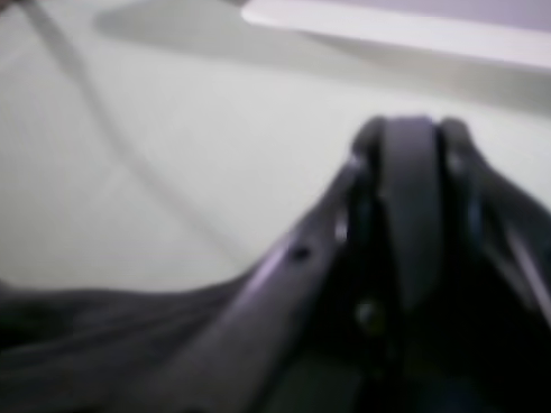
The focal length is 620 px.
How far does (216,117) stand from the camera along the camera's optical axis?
0.561 meters

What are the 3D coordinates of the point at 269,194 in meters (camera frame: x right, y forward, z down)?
(-0.002, 0.485, -0.009)

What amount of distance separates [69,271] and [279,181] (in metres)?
0.158

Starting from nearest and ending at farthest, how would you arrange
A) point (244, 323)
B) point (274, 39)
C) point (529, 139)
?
point (244, 323), point (529, 139), point (274, 39)

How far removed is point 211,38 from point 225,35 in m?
0.013

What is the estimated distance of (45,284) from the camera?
18.82 inches

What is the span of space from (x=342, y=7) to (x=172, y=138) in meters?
0.229

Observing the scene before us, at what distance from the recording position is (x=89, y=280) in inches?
18.55

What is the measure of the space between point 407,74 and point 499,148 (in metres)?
0.126

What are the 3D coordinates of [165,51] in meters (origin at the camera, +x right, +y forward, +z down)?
(-0.100, 0.644, -0.151)

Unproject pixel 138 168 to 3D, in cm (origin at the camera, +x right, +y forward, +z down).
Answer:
(-10.4, 53.7, -3.0)

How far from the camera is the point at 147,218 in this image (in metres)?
0.498

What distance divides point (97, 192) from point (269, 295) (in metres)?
0.469

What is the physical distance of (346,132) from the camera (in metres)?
0.510

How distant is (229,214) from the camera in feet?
1.577

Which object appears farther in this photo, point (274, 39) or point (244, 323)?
point (274, 39)

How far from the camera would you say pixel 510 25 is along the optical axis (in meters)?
0.560

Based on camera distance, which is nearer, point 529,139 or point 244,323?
point 244,323

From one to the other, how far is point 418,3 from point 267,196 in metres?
0.271

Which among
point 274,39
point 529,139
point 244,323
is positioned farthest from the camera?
point 274,39

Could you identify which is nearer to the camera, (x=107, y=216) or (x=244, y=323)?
(x=244, y=323)

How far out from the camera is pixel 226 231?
0.472 meters

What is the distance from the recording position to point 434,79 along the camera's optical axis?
532 millimetres
